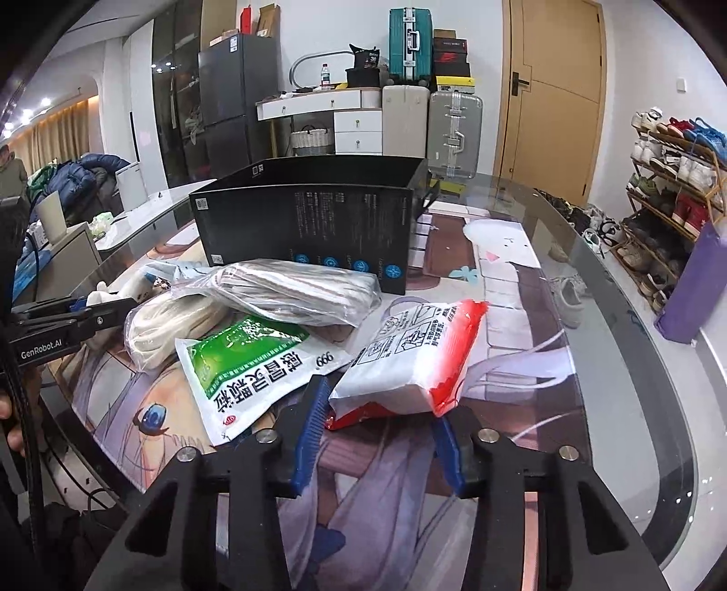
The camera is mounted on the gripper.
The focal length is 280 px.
closer one? pixel <364, 341> / pixel <331, 98> -> Should be pixel <364, 341>.
Tell me how far into the scene pixel <166, 206> sits, measured from the camera. -> The camera is 767 mm from pixel <166, 206>.
Quick sanity check: pixel <575, 166> more than 3000 mm out from the camera? -> no
Would pixel <471, 142> be more than 3000 mm from the camera in this shot? -> no
